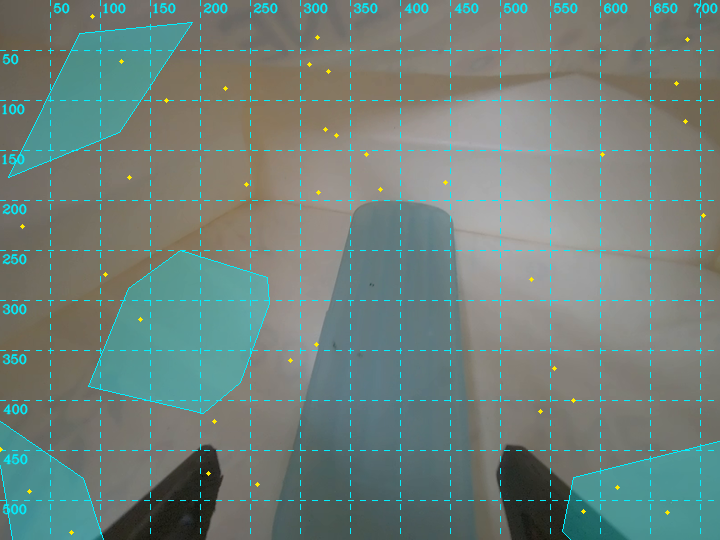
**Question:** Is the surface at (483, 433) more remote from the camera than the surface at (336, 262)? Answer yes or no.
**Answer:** No.

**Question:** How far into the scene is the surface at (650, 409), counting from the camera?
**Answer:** 16.7 centimetres.

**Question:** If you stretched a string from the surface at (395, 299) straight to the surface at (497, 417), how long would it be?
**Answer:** 8.7 centimetres.

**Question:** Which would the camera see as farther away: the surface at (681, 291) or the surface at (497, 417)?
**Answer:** The surface at (681, 291).

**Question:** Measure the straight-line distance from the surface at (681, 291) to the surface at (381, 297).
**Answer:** 20.4 centimetres.

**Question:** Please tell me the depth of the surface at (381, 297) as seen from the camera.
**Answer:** 20.5 centimetres.

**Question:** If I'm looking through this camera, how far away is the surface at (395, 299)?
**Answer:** 20.3 centimetres.

